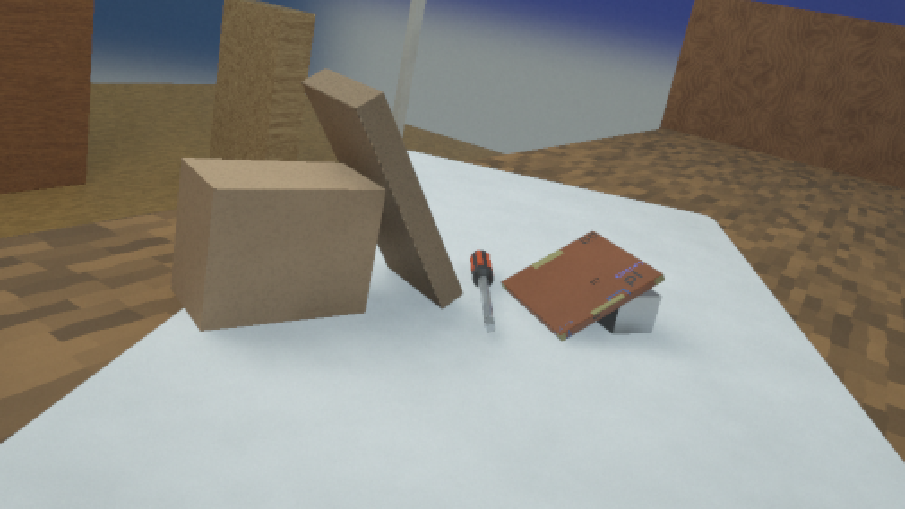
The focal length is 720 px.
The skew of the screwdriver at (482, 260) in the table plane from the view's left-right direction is 89 degrees.
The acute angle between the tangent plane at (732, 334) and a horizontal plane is 0 degrees.
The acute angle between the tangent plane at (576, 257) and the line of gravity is 58 degrees.
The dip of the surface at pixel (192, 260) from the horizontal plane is 90 degrees.
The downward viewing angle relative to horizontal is 19 degrees.
